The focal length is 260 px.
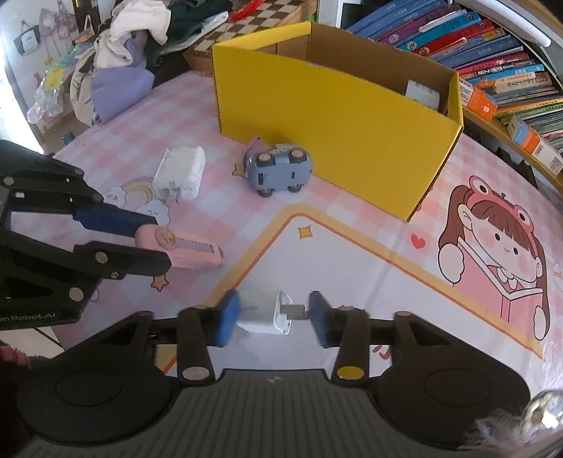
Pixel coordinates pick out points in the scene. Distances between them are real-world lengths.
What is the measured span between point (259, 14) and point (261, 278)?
50.2cm

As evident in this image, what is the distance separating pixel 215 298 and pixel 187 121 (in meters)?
0.252

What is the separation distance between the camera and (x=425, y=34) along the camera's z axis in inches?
12.95

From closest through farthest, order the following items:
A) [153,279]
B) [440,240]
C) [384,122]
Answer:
[384,122] → [153,279] → [440,240]

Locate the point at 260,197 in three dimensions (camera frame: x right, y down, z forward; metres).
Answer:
(-0.010, -0.035, 0.248)

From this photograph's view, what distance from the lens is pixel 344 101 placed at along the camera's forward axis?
0.601 feet

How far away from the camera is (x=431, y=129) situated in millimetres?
155

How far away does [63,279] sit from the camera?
0.089m

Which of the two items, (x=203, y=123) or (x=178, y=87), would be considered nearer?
(x=203, y=123)

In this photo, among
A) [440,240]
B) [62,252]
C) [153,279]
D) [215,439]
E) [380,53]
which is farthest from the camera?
[380,53]

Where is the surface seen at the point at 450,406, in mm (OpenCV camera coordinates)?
(37, 35, 36)

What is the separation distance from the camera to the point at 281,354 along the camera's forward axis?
0.171 m

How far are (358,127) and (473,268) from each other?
18.2 centimetres

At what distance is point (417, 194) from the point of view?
0.672 feet

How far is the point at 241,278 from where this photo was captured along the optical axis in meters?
0.203

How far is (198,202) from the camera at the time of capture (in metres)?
0.245

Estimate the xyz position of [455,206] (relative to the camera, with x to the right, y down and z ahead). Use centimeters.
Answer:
(21.7, -3.3, 25.3)

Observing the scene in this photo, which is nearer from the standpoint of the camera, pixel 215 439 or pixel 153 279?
pixel 215 439

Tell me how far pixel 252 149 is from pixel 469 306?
25.5 centimetres

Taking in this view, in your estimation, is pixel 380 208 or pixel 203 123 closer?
pixel 380 208

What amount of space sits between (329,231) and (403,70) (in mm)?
272

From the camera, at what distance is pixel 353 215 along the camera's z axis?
0.786 ft

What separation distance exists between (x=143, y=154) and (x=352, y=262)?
10.51 inches
